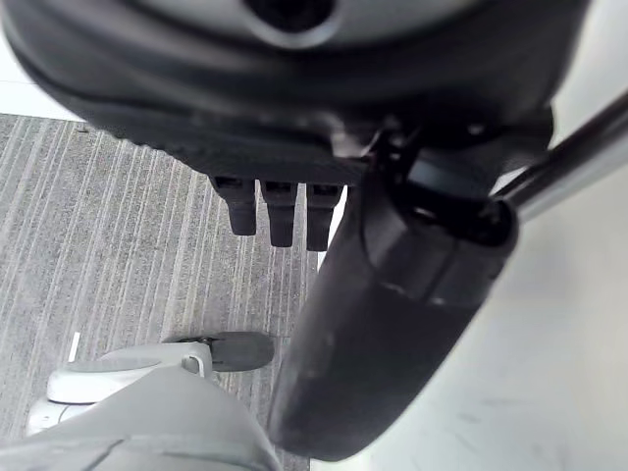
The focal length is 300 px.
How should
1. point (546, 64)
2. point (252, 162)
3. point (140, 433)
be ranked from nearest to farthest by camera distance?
point (546, 64), point (252, 162), point (140, 433)

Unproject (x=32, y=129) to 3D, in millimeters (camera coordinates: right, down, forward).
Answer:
(-624, -251, 619)

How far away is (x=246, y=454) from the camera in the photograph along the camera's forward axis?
11.2 cm

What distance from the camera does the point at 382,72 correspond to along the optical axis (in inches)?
1.75

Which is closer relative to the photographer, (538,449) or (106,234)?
(538,449)

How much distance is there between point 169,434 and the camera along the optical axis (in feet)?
0.360

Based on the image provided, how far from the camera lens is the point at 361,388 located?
0.220ft

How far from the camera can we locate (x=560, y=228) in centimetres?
8.0

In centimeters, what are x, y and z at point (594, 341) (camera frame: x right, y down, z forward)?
(6.4, 2.3, 7.1)

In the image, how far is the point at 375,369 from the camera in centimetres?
6.4

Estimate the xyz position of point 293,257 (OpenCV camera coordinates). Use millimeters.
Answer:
(-73, 21, 632)

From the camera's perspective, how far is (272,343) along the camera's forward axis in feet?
1.851

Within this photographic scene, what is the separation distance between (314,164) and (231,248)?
22.91 inches

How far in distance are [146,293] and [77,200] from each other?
240 mm

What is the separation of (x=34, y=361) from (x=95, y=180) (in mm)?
350

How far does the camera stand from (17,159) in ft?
1.951

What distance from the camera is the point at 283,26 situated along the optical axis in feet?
0.126

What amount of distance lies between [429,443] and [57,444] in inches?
5.61

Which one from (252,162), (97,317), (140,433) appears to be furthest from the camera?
(97,317)

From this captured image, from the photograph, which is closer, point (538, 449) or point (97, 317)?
point (538, 449)

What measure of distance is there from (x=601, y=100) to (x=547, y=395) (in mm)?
79

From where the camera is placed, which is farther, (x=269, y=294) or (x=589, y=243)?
(x=269, y=294)

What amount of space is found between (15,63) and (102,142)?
7.15 inches
